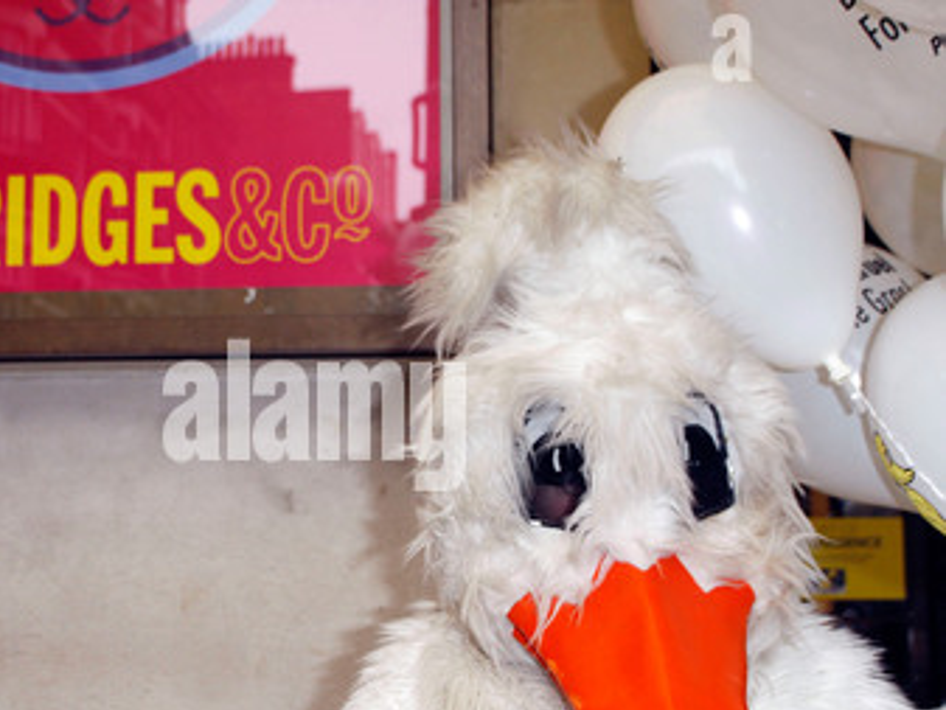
Check which of the white balloon at pixel column 750, row 206 and the orange duck beak is farther from the camera. Answer: The white balloon.
distance camera point column 509, row 430 Answer: 3.9 ft.
Looking at this photo, would you say point column 1, row 321 is nearer to the camera than point column 835, row 192? True or false? Answer: False.
camera to the costume eye at pixel column 551, row 472 distance pls Answer: 3.9 ft.
Find the real distance, not the image one, between the white balloon at pixel column 750, row 206 and the costume eye at pixel column 551, row 472. Answer: 1.1 ft.
dist point column 1, row 321 to the orange duck beak at pixel column 655, row 677? Answer: 3.0 ft.
what is distance of point column 618, row 192 to the camera Answer: 4.1 ft.
